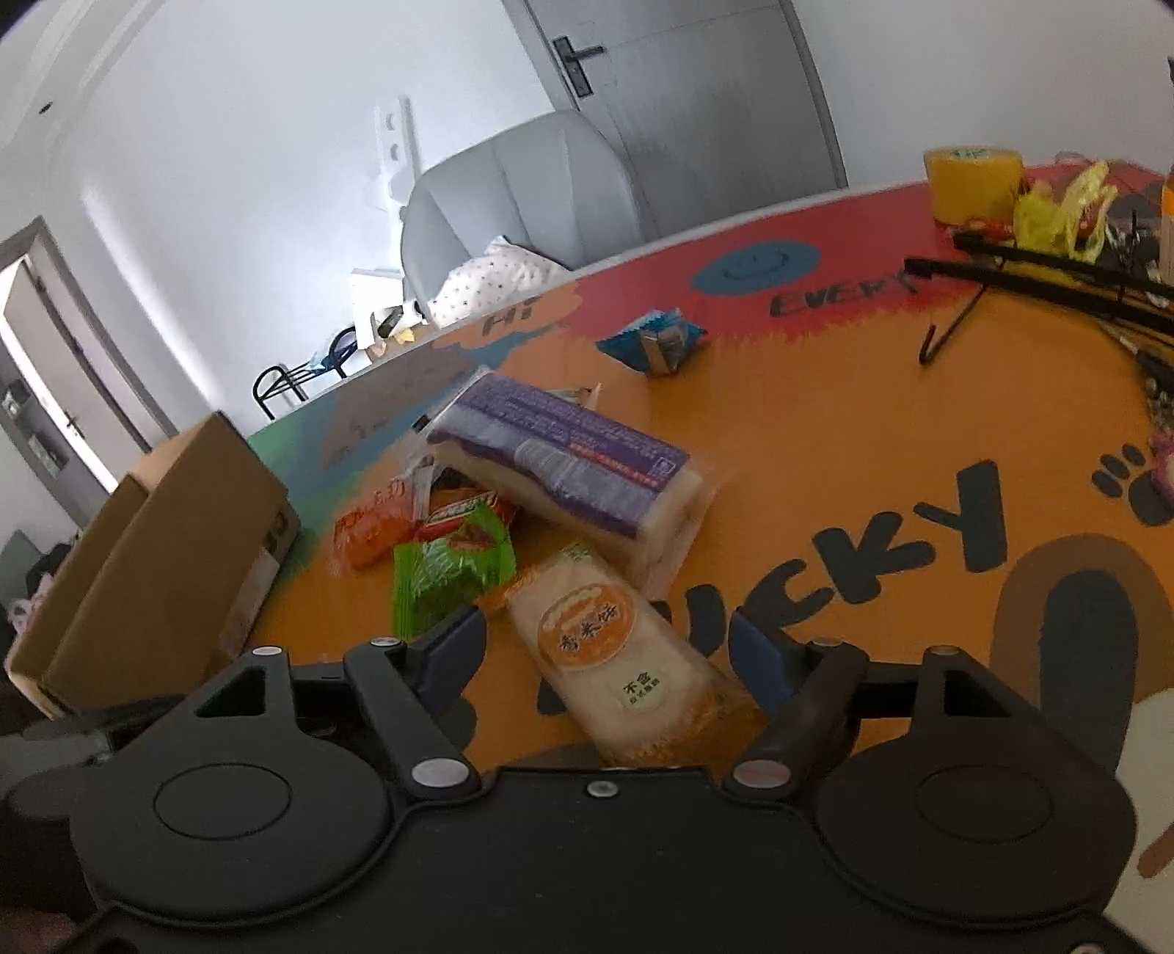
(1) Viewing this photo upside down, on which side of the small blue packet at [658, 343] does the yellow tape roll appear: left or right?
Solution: left
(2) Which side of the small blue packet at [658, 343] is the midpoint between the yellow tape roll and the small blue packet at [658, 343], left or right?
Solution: right
